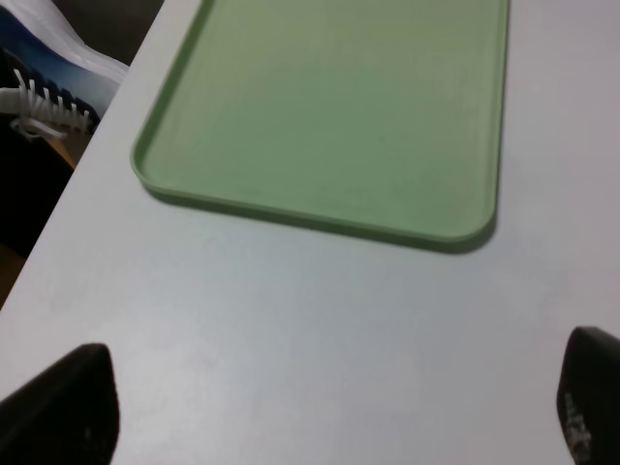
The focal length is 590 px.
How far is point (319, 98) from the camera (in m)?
0.46
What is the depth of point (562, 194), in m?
0.41
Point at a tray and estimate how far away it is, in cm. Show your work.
Pixel: (345, 116)
Endpoints: (156, 103), (500, 125)
Size in the image = sqrt((500 - 156)^2 + (125 - 103)^2) = 345 px
True size: about 26.0 cm
Depth = focal length * true size / size in the image = 590 * 26.0 / 345 = 44.5 cm
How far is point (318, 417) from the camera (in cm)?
33.5
